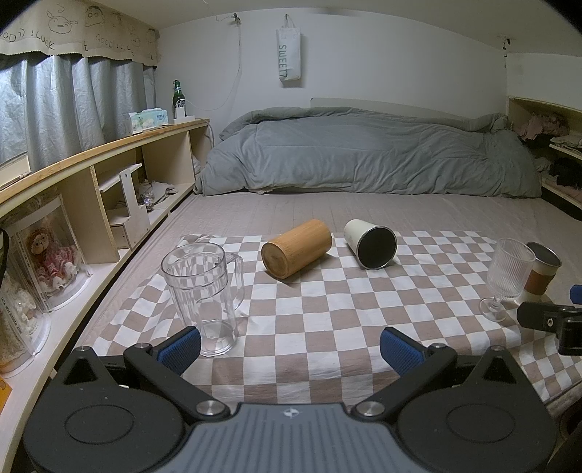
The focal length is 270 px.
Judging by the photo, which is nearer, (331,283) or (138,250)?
(331,283)

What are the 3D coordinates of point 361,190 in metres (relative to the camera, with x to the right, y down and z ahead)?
(0.313, -0.332, 1.140)

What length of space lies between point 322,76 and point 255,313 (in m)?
1.363

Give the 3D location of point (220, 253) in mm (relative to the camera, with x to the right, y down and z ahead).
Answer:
(-82, -14, 310)

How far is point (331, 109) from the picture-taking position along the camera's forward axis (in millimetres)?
1240

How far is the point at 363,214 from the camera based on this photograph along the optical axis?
2.993 feet

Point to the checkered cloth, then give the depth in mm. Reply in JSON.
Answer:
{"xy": [327, 309], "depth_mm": 404}

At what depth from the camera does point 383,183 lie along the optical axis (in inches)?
43.57

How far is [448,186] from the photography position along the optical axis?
110.0 centimetres

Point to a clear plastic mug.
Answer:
(204, 295)

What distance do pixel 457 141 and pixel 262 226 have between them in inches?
46.45

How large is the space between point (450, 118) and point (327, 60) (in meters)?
0.802

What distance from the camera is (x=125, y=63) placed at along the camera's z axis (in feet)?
2.710

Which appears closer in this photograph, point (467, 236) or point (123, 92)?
point (467, 236)

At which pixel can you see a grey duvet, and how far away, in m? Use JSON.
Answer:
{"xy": [363, 153], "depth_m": 1.094}

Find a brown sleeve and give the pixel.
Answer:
(538, 282)

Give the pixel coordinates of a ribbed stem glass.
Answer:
(507,276)

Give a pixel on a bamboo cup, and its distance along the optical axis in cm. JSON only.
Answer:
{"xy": [297, 248], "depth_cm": 45.4}

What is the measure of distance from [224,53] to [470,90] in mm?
1492

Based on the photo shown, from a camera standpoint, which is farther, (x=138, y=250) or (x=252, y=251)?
(x=138, y=250)

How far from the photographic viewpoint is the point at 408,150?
1131 millimetres

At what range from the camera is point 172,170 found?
1.121 m

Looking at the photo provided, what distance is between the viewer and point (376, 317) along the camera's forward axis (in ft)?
1.266
